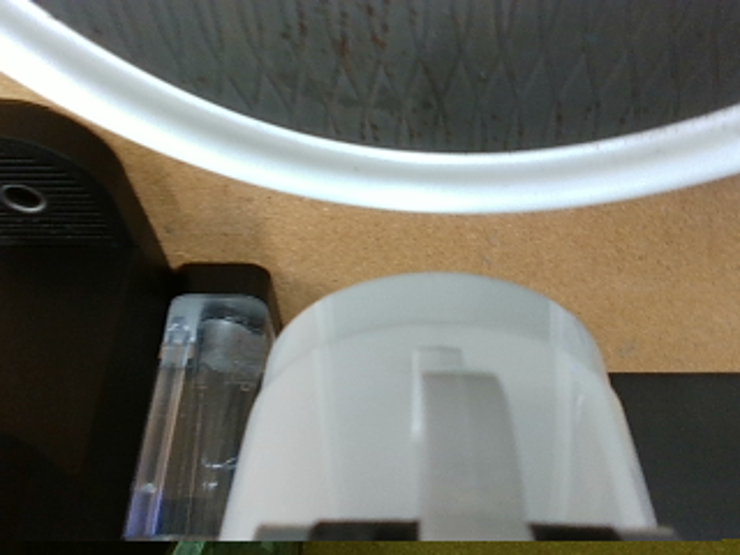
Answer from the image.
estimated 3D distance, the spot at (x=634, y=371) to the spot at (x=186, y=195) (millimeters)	483
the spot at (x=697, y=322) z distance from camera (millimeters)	644
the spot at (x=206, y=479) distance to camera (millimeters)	495
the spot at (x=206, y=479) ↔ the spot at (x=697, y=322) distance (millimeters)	445
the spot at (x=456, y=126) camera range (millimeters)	192
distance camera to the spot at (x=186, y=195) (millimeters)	501
